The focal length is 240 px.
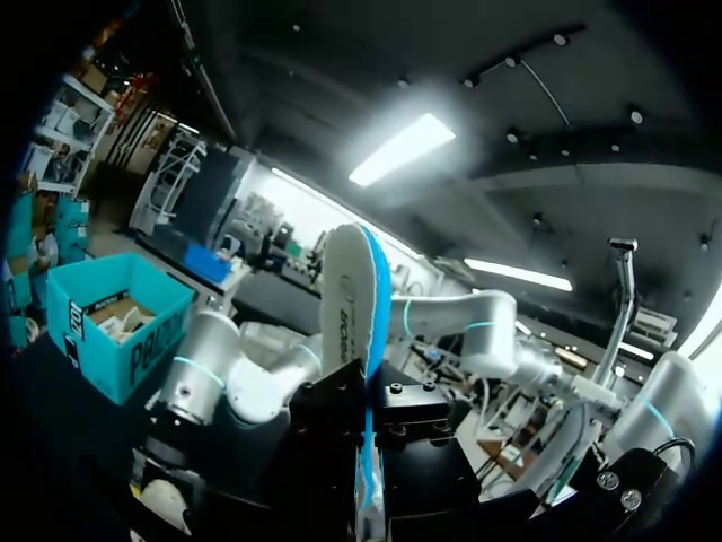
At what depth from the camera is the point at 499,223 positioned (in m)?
2.97

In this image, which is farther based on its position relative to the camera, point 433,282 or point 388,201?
point 433,282

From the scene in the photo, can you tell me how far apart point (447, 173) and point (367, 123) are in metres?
1.22

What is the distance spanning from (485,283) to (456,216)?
2.07 m

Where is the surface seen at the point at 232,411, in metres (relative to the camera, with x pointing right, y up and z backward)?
(-0.247, -0.245, -0.335)

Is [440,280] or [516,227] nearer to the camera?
[516,227]

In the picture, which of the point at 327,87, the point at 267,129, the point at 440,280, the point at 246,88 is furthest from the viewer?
the point at 440,280

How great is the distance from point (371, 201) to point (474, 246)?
217.2 cm

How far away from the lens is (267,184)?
4.26 meters

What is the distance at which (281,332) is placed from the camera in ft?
4.12

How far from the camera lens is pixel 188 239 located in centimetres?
141.5

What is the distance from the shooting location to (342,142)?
3278 mm

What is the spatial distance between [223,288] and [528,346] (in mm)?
1506

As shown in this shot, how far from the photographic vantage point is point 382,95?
202.3 cm

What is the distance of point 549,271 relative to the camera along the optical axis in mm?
3116

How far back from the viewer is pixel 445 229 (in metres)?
4.16

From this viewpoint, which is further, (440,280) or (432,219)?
(440,280)

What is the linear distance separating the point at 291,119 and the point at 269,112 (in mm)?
567

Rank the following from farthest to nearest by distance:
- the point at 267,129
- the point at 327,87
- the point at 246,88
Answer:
the point at 267,129 → the point at 246,88 → the point at 327,87

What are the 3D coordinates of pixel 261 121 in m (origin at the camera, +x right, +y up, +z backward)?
(-2.098, 3.066, -3.607)

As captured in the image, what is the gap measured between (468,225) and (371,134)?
2.04 m

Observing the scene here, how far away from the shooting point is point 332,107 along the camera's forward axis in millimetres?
2569

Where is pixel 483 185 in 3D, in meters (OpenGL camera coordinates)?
(1.337, 1.062, -2.390)
